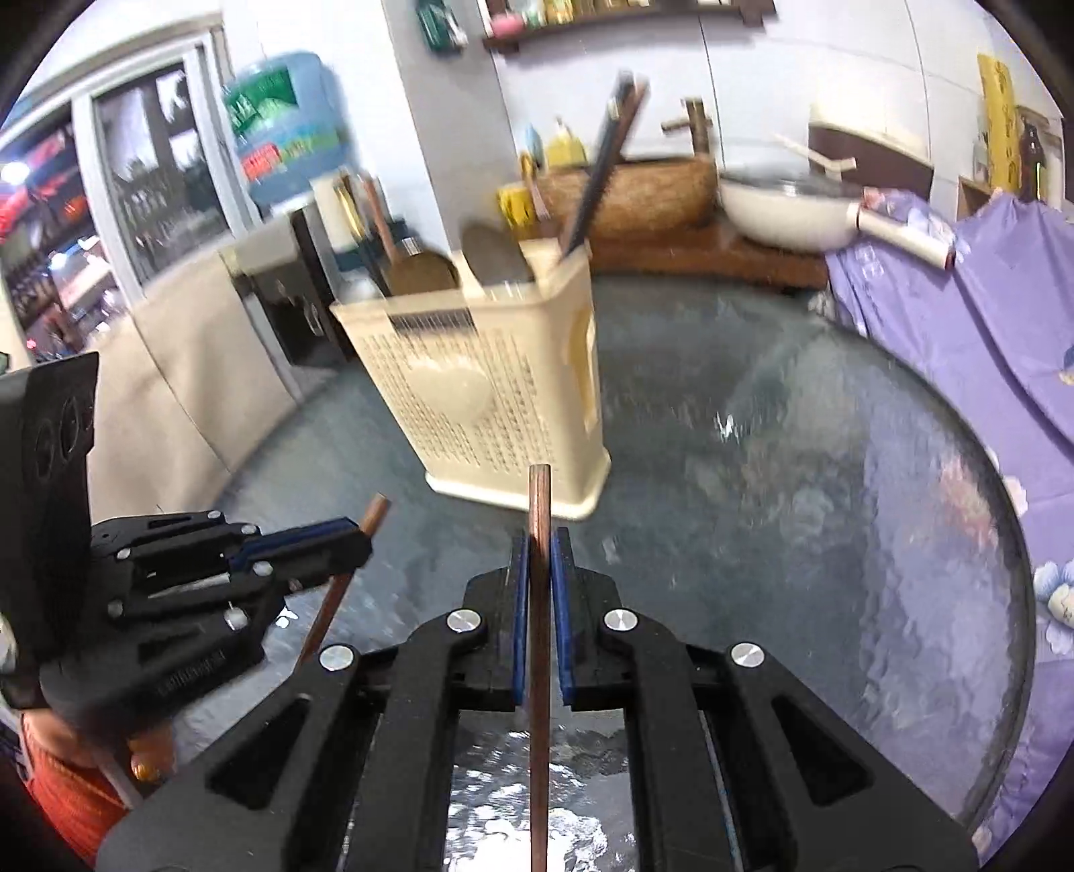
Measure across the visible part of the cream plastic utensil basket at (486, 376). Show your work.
Physical span ≈ 17.1 cm
Edges: (457, 256), (484, 502)
Span in the image = √((484 − 457)² + (502 − 256)²) = 247 px
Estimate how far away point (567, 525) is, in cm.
26.6
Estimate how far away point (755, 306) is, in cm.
44.0
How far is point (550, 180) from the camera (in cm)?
69.0
